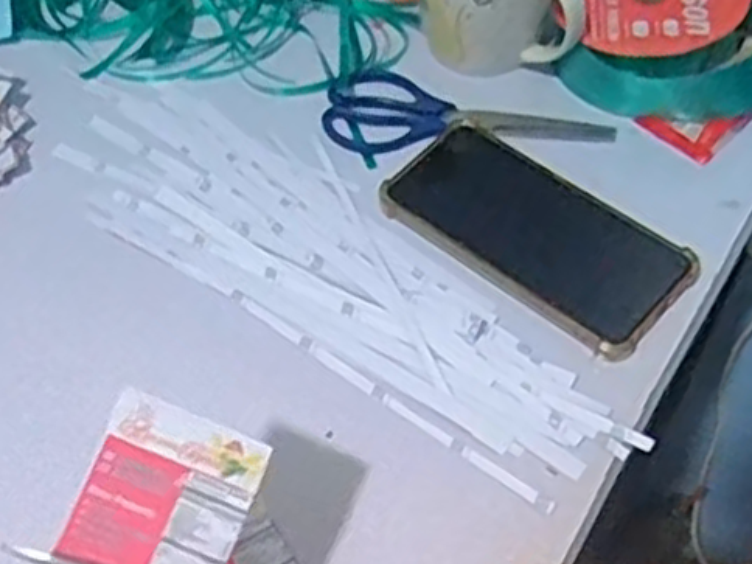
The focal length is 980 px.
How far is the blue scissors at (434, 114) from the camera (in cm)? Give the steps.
Edge pixels: (323, 127), (616, 127)
Physical size across the line of sight ≈ 17.9 cm
Apparent size = 616 - 323 = 293 px
Depth = focal length * physical size / apparent size = 980 * 17.9 / 293 = 59.9 cm
